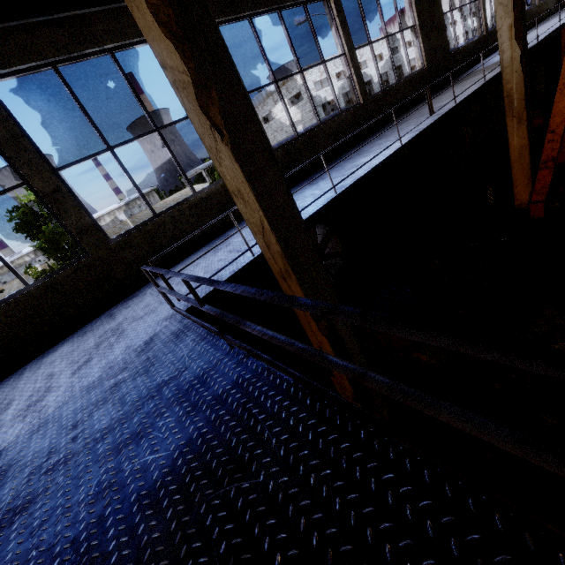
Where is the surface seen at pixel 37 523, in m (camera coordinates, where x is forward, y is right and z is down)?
(1.53, -1.33, 1.31)

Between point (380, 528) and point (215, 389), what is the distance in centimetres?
118

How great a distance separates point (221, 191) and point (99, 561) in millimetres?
5735

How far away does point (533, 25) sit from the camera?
1597cm

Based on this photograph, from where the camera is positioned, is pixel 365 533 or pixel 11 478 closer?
pixel 365 533

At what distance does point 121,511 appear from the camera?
136cm

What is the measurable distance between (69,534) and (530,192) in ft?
39.7

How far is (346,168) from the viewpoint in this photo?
19.8 feet

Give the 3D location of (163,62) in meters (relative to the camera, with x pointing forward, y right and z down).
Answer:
(2.71, -1.14, -2.12)

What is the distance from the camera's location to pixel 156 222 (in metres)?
5.30

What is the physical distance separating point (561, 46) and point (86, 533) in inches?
1269

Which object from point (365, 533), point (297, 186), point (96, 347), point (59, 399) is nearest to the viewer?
point (365, 533)

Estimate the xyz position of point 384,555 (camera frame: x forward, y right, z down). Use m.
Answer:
(0.82, 0.30, 0.80)

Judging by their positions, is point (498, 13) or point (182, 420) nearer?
point (182, 420)

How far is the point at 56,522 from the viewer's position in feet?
4.86

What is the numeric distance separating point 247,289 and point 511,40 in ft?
34.2

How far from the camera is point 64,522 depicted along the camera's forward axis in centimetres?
146

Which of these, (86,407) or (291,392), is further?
(86,407)

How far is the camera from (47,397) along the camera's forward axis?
2928 millimetres

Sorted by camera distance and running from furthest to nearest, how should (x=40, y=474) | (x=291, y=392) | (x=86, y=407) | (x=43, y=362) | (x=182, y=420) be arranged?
(x=43, y=362)
(x=86, y=407)
(x=40, y=474)
(x=182, y=420)
(x=291, y=392)

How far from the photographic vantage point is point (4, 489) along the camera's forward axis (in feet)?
6.32

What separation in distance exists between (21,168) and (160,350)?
3845 millimetres

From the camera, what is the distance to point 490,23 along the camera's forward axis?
6291 centimetres
